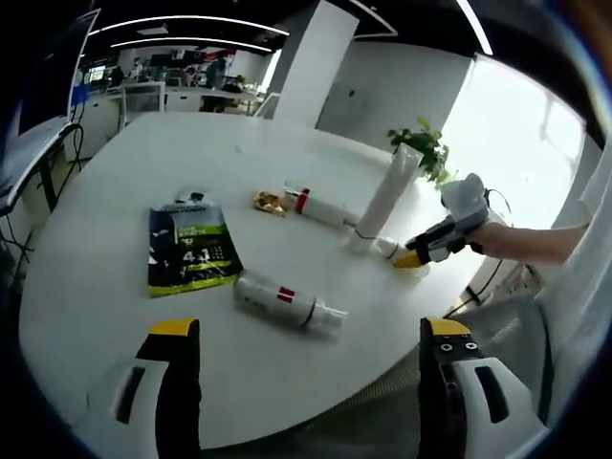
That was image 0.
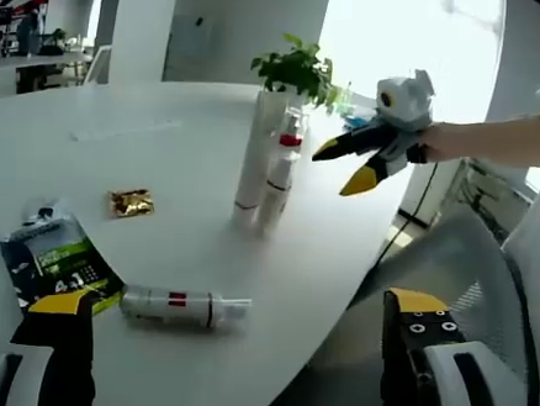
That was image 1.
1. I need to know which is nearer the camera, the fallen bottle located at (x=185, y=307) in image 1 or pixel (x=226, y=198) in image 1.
the fallen bottle located at (x=185, y=307) in image 1
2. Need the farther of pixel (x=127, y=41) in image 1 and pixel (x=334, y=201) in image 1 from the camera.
pixel (x=127, y=41) in image 1
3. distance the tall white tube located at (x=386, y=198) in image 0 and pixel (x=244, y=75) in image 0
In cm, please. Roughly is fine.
638 cm
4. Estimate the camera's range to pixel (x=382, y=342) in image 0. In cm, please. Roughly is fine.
21 cm
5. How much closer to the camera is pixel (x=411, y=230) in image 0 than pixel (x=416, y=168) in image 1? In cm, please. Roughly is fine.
169 cm
